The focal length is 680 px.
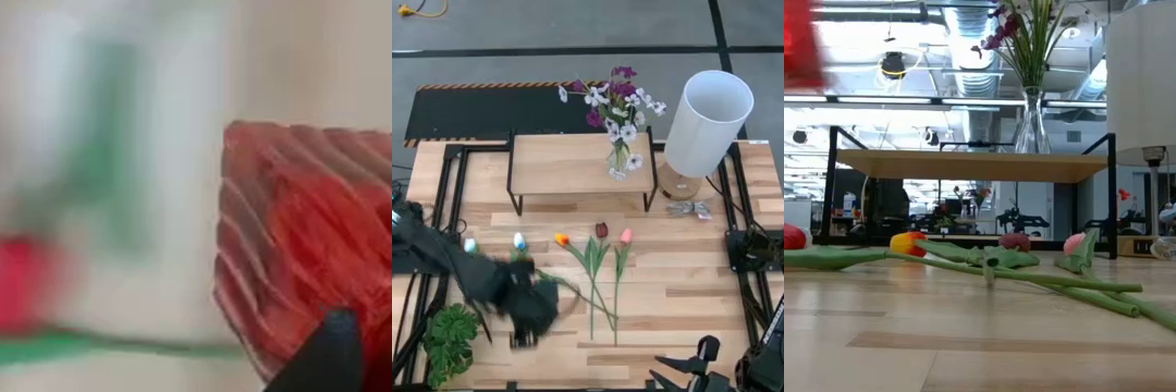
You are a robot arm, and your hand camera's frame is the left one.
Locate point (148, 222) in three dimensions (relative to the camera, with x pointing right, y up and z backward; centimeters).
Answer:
(-2.0, -1.2, -31.8)

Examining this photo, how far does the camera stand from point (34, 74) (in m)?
0.317

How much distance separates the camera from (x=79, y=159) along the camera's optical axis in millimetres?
319

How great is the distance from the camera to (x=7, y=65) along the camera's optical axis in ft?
1.045

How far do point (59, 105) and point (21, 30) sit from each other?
0.035m

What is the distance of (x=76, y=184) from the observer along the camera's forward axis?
32.1 cm

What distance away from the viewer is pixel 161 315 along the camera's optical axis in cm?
32.3

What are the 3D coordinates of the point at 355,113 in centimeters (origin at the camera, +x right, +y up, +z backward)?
(7.1, 3.7, -29.7)

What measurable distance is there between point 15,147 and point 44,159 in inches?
0.54

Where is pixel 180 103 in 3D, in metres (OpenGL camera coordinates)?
(-0.005, 0.041, -0.309)

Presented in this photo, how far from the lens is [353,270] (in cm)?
11.8

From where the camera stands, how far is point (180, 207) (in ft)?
1.033

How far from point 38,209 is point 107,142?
0.044m

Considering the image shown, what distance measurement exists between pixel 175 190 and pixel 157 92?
0.145ft

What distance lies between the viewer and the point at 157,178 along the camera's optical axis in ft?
1.032

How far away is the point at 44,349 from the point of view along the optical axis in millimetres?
327

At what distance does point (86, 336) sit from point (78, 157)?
8.4cm

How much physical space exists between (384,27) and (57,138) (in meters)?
0.153
